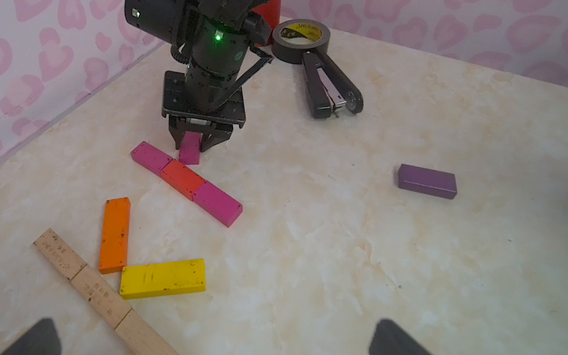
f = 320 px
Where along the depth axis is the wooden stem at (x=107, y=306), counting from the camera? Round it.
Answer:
31 cm.
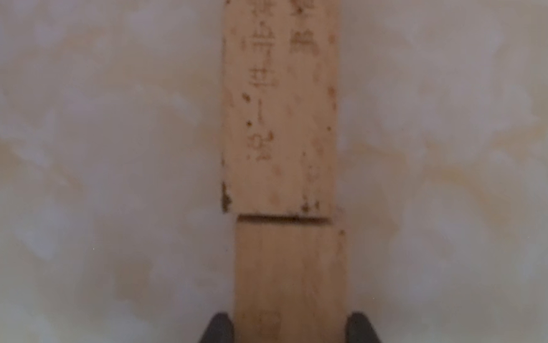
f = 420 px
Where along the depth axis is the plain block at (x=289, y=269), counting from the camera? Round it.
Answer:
9 cm.
